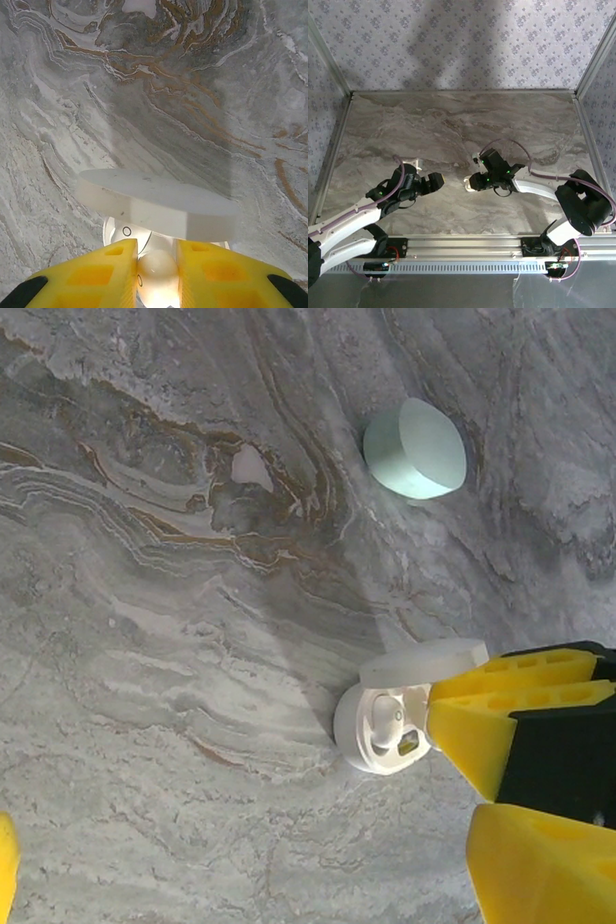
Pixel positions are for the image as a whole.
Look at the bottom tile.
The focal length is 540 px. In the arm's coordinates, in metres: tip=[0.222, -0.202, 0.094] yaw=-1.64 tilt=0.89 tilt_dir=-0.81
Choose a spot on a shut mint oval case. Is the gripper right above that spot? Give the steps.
Shut mint oval case: at (413, 449)
Spot straight below the gripper: (60, 793)
Offset right in the picture ≈ 0.146 m
Offset up in the picture ≈ 0.144 m
Picture right, in the arm's axes = (cos(yaw), sin(yaw)) = (cos(-1.64), sin(-1.64)) = (-0.069, -0.998)
Picture up, in the arm's axes = (-sin(yaw), cos(yaw)) = (0.998, -0.069)
Move = offset right × picture right + offset up × picture up = 0.146 × (-0.069, -0.998) + 0.144 × (0.998, -0.069) = (0.134, -0.156) m
Target = tip + move = (0.222, -0.202) + (0.134, -0.156) = (0.356, -0.358) m
Length of the move = √(0.134² + (-0.156)²) = 0.206 m
Lined up (within 0.02 m)? 0.206 ≥ 0.02, so no
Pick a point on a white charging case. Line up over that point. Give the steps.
White charging case: at (373, 731)
Spot straight below the gripper: (60, 793)
Offset right in the picture ≈ 0.121 m
Offset up in the picture ≈ 0.016 m
Picture right, in the arm's axes = (cos(yaw), sin(yaw)) = (cos(-1.64), sin(-1.64)) = (-0.069, -0.998)
Picture up, in the arm's axes = (-sin(yaw), cos(yaw)) = (0.998, -0.069)
Move = offset right × picture right + offset up × picture up = 0.121 × (-0.069, -0.998) + 0.016 × (0.998, -0.069) = (0.008, -0.122) m
Target = tip + move = (0.222, -0.202) + (0.008, -0.122) = (0.230, -0.324) m
Length of the move = √(0.008² + (-0.122)²) = 0.122 m
Lined up before moving (within 0.02 m)? 0.122 ≥ 0.02, so no
